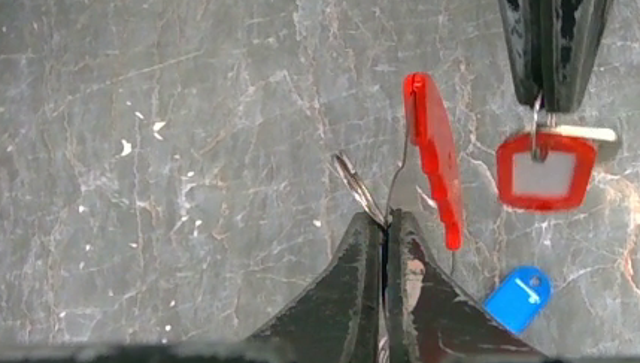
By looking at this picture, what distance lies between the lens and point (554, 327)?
1.003ft

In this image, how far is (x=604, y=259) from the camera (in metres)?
0.305

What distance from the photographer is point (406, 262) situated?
0.112 metres

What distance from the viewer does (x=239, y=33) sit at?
41.6 cm

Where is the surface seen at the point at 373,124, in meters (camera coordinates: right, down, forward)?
(0.031, -0.033, 0.367)

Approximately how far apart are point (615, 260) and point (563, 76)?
222mm

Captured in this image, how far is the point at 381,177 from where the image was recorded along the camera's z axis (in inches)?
14.06

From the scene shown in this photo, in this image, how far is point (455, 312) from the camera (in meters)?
0.089

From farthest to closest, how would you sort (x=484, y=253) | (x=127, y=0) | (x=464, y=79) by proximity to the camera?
(x=127, y=0), (x=464, y=79), (x=484, y=253)

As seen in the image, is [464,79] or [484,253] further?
[464,79]

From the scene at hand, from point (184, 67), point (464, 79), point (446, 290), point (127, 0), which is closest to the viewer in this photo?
point (446, 290)

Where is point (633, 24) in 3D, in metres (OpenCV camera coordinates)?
(0.170, -0.085, 0.329)

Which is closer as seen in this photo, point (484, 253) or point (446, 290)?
point (446, 290)

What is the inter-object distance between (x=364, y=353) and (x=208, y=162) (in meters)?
0.332

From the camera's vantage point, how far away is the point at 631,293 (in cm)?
29.7

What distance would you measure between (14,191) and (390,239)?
0.380m

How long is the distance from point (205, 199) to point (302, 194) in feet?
0.201

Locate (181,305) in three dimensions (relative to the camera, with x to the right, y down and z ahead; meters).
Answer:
(-0.077, 0.069, 0.379)

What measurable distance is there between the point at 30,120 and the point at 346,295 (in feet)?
1.354

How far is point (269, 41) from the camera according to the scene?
1.336 ft

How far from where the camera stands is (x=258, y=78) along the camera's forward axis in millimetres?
402

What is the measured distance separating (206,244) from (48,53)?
0.641ft

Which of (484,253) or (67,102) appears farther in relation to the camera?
(67,102)
